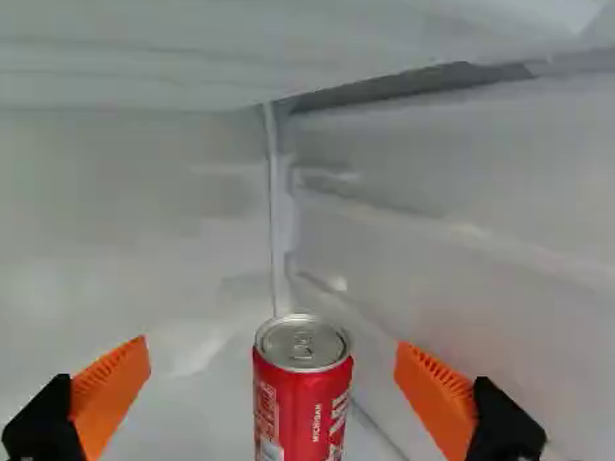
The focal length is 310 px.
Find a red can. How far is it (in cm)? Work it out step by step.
Location: (302, 358)
Opposite edges: (254, 407), (347, 407)
Apparent span = 347 - 254 = 93 px
Physical span ≈ 5.2 cm
Depth = focal length × physical span / apparent span = 310 × 5.2 / 93 = 17.3 cm
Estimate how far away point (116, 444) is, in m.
0.242
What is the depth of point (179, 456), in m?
0.234
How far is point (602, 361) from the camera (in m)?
0.111
